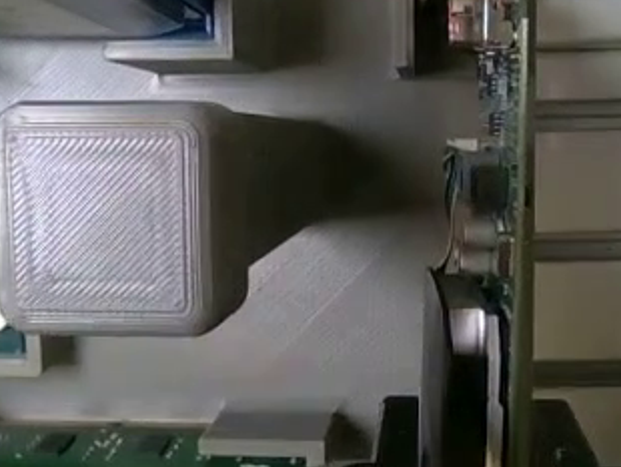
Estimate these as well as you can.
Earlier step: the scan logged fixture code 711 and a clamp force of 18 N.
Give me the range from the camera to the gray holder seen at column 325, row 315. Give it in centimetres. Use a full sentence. Measured from the camera, the gray holder seen at column 325, row 315 is 24.0 centimetres away.
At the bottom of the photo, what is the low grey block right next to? A green circuit board
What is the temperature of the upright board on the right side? I can't tell its temperature from a photo.
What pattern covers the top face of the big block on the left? Fine diagonal lines
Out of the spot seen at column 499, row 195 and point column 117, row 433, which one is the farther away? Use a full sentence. Between the spot seen at column 499, row 195 and point column 117, row 433, the more distant from the lens is point column 117, row 433.
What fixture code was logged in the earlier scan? 711
